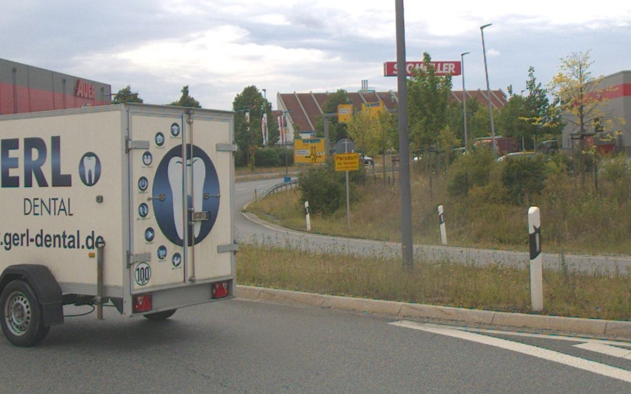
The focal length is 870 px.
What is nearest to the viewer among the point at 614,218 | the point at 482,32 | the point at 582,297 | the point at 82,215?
the point at 82,215

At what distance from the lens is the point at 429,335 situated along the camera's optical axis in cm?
799

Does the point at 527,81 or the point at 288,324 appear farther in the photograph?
the point at 527,81

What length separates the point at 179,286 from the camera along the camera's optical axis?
24.9ft

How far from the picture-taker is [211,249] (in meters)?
7.90

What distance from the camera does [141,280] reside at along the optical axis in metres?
7.43

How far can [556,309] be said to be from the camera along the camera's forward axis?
8575mm

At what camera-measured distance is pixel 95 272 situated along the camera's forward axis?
7744 millimetres

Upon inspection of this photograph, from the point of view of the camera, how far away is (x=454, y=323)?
8.67m

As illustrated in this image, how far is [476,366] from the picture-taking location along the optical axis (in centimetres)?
674

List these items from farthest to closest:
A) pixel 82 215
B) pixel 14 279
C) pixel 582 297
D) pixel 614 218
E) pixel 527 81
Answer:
pixel 527 81, pixel 614 218, pixel 582 297, pixel 14 279, pixel 82 215

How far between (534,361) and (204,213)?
307 centimetres

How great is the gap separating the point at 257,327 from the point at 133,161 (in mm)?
2182

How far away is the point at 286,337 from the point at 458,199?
23.3m

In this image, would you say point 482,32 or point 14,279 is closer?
point 14,279

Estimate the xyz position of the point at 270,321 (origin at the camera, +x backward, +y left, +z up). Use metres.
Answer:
(-9.12, 0.47, -1.23)

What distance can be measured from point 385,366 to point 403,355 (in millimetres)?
326

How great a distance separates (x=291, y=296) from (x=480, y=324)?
8.87 ft

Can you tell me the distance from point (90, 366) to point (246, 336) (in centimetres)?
160

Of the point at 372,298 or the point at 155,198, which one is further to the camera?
the point at 372,298

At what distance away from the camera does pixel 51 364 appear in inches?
290

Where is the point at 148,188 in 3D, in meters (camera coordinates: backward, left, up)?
(-7.38, 1.41, 0.07)

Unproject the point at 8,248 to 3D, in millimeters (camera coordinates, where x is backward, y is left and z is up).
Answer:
(-8437, 2958, -473)
